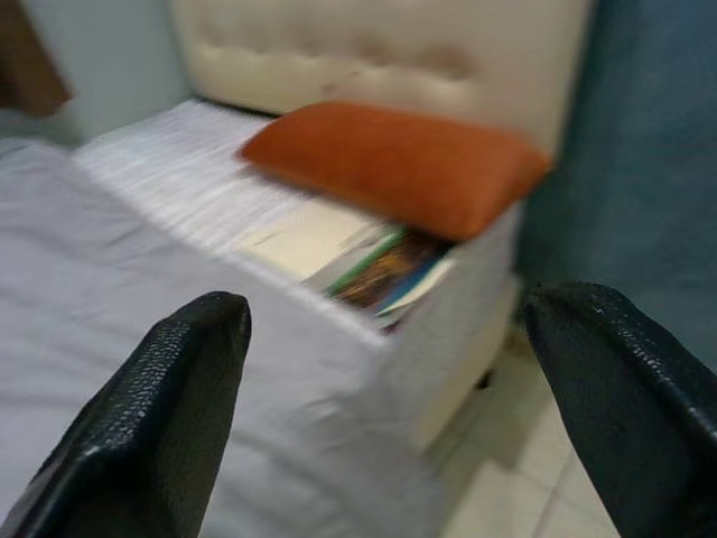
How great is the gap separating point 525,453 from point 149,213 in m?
0.828

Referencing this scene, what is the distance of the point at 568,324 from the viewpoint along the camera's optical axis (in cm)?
8.5

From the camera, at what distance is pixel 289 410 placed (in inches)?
18.08

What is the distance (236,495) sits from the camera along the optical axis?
403 millimetres

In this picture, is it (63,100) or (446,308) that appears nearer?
(446,308)

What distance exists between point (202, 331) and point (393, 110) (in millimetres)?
774

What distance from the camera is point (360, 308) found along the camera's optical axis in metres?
0.558

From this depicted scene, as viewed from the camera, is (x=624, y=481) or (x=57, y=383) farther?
(x=57, y=383)

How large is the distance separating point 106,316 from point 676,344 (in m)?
0.554

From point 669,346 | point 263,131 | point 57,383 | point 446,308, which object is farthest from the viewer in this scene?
point 263,131

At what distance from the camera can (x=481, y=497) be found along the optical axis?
81.5cm

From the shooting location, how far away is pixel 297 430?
45.2 centimetres

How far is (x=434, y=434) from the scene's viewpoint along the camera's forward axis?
2.562 ft

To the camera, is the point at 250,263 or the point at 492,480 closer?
the point at 250,263

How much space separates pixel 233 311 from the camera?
9.3cm

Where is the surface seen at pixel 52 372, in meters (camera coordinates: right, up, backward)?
(-0.300, -0.101, -0.436)

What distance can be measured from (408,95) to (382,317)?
18.46 inches

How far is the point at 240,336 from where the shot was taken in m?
0.100

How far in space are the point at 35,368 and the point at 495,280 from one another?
648mm

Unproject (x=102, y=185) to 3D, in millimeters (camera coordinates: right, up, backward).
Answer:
(-489, 158, -849)

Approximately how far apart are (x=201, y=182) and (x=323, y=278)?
393 millimetres

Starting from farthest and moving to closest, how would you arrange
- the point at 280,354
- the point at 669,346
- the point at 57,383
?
the point at 280,354, the point at 57,383, the point at 669,346

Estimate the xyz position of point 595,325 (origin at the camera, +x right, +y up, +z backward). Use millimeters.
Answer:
(40, -10, -76)
